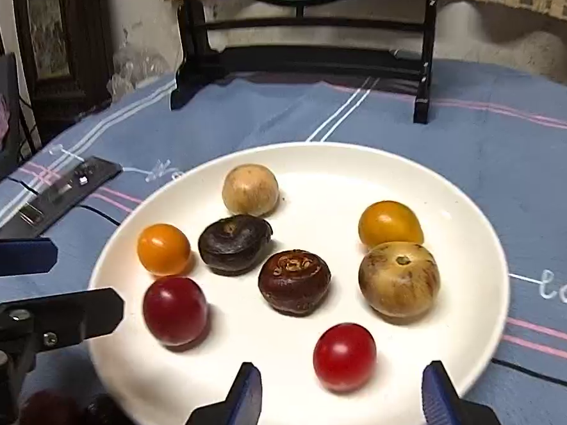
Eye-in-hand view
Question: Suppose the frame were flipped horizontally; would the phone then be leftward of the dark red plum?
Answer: no

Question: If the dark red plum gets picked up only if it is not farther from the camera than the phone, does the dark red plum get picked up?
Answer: yes

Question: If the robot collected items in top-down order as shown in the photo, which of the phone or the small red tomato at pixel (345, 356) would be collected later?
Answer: the small red tomato

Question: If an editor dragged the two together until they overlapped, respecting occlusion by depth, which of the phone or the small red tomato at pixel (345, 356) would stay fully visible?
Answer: the small red tomato

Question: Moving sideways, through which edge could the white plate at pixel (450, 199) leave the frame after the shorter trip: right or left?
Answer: right

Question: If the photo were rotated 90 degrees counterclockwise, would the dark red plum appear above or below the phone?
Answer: above

